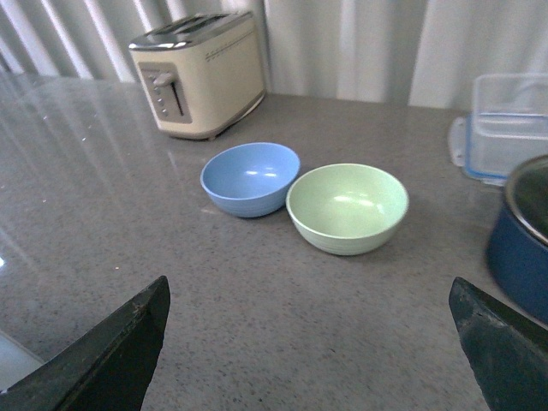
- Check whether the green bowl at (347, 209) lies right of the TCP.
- yes
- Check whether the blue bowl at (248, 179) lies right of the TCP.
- no
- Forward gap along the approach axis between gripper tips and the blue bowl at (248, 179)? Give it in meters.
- around 0.383 m
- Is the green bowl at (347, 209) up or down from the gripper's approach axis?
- down
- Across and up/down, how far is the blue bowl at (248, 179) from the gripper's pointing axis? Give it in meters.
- 0.047 m left, 0.144 m down
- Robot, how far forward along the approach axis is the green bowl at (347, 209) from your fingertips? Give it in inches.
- around 12.0 in
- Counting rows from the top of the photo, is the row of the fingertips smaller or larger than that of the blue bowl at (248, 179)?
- larger
